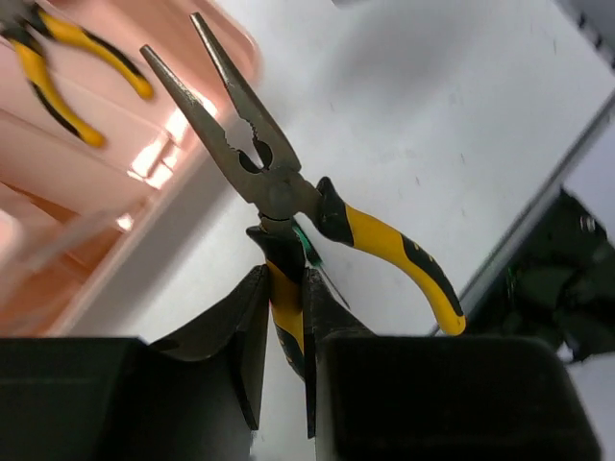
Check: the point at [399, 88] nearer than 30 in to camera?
Yep.

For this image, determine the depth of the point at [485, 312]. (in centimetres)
36.8

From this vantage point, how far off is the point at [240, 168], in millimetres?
122

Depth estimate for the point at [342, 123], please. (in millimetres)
331

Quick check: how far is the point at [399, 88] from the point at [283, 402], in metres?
0.300

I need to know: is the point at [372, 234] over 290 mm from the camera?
Nope.

